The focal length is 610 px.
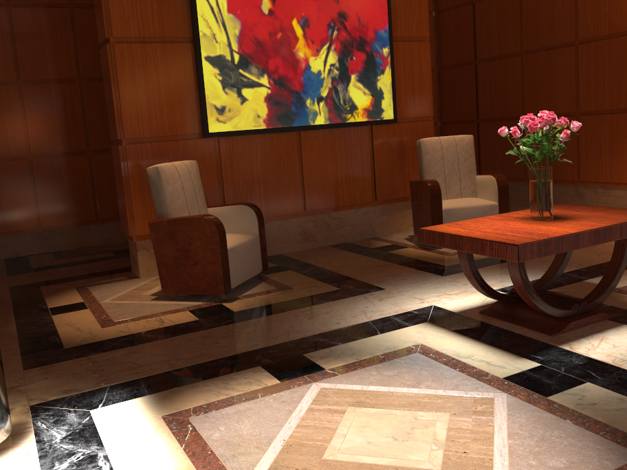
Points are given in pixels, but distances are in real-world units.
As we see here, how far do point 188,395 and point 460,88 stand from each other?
7.07m

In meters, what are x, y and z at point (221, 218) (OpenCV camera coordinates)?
(-0.73, -0.13, 4.81)

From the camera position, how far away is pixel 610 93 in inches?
262

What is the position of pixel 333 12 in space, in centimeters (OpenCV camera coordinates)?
(19, -206, 556)

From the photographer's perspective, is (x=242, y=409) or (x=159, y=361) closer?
(x=242, y=409)

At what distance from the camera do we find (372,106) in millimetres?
5880

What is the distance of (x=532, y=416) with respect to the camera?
2.32 m

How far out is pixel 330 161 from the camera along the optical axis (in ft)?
19.0

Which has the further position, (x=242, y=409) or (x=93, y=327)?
(x=93, y=327)

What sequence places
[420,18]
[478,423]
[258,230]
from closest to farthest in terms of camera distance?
1. [478,423]
2. [258,230]
3. [420,18]

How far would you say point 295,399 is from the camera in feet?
8.54

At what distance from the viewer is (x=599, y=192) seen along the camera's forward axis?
703 centimetres

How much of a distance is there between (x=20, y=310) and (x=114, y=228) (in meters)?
2.81

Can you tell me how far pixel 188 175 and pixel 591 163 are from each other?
188 inches

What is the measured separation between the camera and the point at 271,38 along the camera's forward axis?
5302 millimetres

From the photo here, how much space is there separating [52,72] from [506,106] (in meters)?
5.55

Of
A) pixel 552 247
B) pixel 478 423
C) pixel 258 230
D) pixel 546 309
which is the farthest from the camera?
pixel 258 230

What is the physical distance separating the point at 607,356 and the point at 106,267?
435 centimetres

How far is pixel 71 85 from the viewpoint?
21.8ft

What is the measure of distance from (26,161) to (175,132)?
7.99ft

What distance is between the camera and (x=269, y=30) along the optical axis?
5.28 meters

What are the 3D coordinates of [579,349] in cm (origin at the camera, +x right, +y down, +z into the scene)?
(126, 54, 293)

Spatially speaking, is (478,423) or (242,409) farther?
(242,409)
